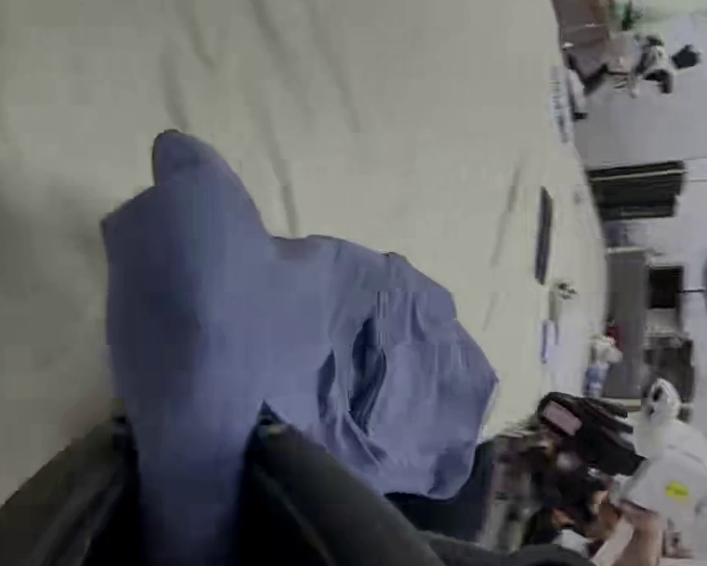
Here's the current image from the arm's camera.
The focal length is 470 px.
Q: Which is at less depth: the spot at pixel 517,12 or the spot at pixel 454,253? Return JSON.
A: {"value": "spot at pixel 454,253"}
Q: Please report the distance between the lens and the spot at pixel 478,456. (in inches) Round it. Return JSON.
A: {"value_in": 26}
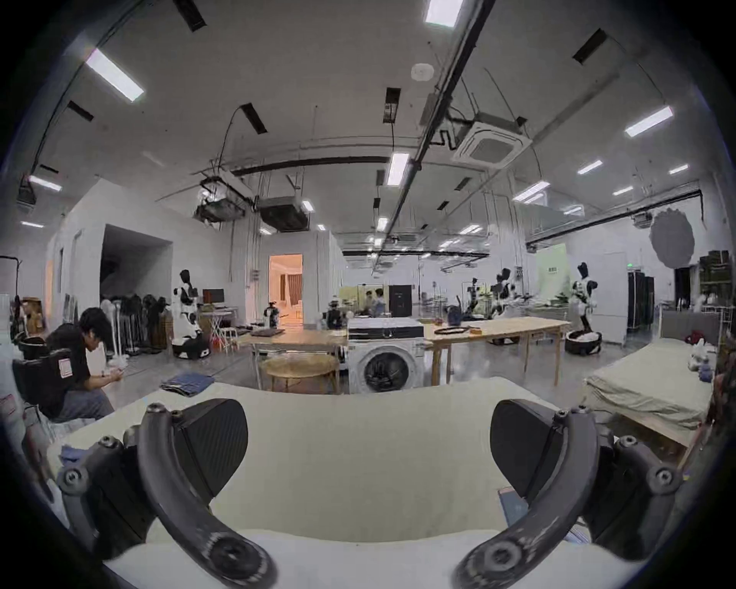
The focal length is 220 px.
Q: Which is at less depth: the spot at pixel 270,323 or the spot at pixel 219,274? Return JSON.
A: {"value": "spot at pixel 270,323"}
Q: Please report the distance between the lens and the spot at pixel 260,337. (in inches) Round it. Return JSON.
A: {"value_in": 68}
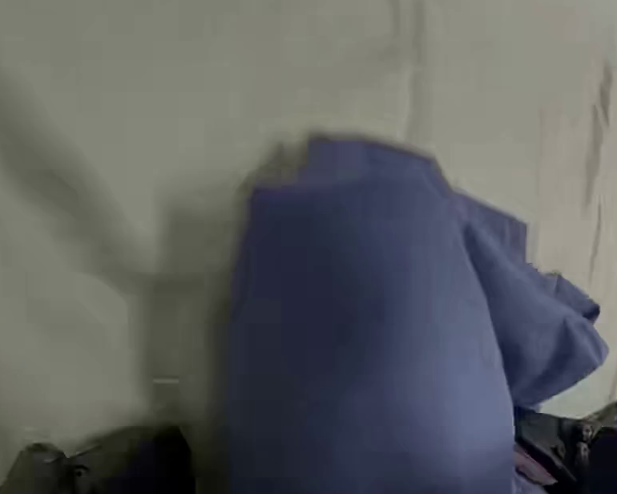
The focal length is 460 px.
Q: Which is at less depth: the spot at pixel 428,32 or the spot at pixel 120,10? Return JSON.
A: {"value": "spot at pixel 120,10"}
Q: Please report the distance between the lens and the spot at pixel 556,84. (in inches) Round it. Return JSON.
A: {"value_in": 12}
